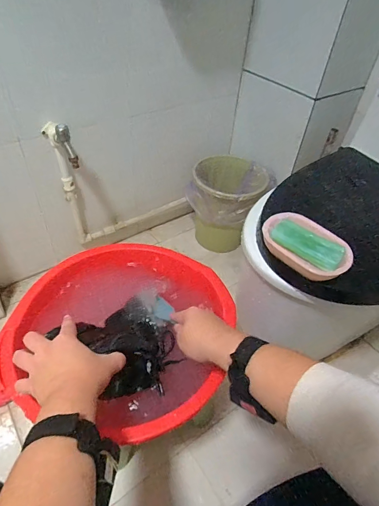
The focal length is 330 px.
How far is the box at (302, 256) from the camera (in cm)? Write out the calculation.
Edges: (266, 220), (345, 272)
Actual size ≈ 16.2 cm
Apparent size = √((345 - 266)² + (272 - 220)²) = 95 px
Distance = focal length × actual size / apparent size = 330 × 16.2 / 95 = 56.3 cm
